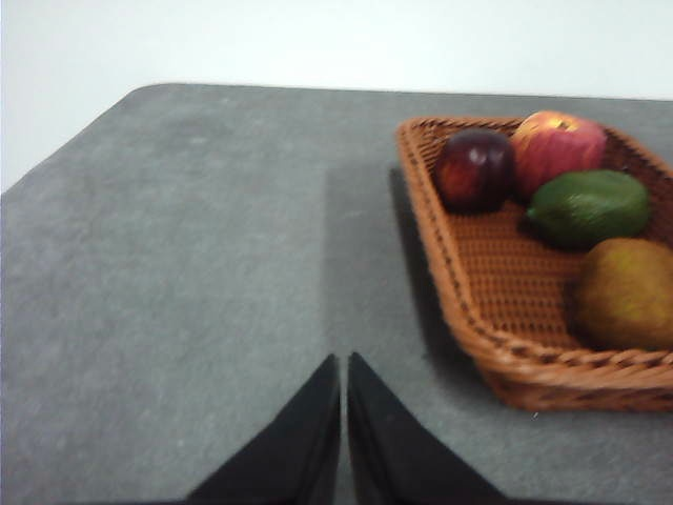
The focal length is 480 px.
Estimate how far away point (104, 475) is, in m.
0.21
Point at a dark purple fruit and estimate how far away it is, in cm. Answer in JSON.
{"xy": [475, 168], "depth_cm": 35.4}
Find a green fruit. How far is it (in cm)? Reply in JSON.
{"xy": [588, 207], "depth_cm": 31.7}
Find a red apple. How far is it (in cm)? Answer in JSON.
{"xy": [555, 152], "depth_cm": 35.5}
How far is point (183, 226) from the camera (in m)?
0.37
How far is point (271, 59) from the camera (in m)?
0.67
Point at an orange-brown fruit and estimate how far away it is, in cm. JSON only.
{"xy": [629, 293], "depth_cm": 24.2}
